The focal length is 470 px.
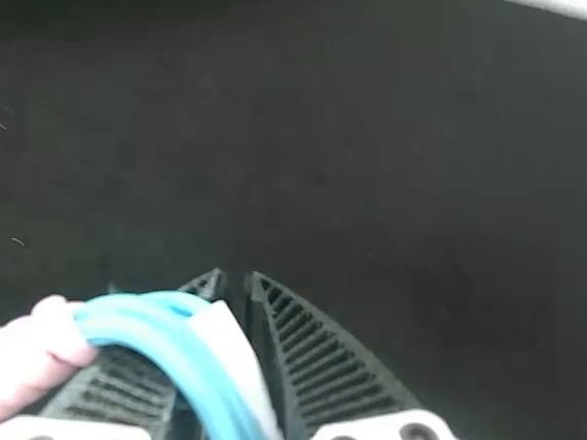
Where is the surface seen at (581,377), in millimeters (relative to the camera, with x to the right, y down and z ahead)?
(181, 99, 305)

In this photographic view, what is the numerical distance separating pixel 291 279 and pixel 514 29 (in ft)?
0.849

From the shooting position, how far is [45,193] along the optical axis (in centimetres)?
29.4

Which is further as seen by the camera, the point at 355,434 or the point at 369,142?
the point at 369,142

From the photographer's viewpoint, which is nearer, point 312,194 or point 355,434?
point 355,434

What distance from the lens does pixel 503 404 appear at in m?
0.296

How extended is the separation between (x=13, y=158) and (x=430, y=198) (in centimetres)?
27.6

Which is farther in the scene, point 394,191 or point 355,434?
point 394,191

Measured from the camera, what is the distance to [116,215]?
29.7cm

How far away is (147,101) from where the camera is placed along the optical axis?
0.317m

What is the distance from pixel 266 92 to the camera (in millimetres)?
330

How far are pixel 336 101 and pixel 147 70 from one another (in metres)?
0.134

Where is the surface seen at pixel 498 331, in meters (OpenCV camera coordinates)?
(0.130, 0.071, 0.307)

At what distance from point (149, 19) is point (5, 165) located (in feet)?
0.463

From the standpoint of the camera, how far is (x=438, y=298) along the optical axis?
308mm

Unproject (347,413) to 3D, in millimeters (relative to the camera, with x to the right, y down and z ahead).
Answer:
(10, 36, 89)

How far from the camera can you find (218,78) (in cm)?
32.8

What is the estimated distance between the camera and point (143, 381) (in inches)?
3.58

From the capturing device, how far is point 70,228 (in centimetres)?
29.2

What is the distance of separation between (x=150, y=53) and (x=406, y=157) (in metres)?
0.194
